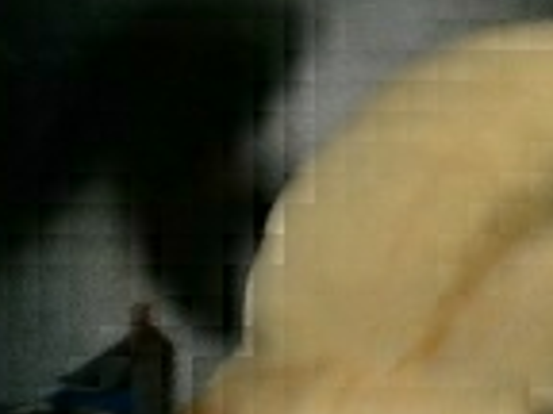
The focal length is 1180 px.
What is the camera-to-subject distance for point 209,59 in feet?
0.933

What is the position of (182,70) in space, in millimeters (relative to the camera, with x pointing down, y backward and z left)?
(-33, -283, 23)

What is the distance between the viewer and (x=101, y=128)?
0.914ft

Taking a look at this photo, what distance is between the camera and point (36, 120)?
27.4 cm

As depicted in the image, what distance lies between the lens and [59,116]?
0.904 ft

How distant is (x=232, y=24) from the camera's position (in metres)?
0.285

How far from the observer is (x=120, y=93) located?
279mm

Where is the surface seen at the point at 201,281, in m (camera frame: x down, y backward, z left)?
(0.018, -0.288, 0.018)

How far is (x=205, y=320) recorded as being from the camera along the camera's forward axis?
0.949ft

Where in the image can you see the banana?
(485,270)

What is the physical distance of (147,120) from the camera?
0.923ft
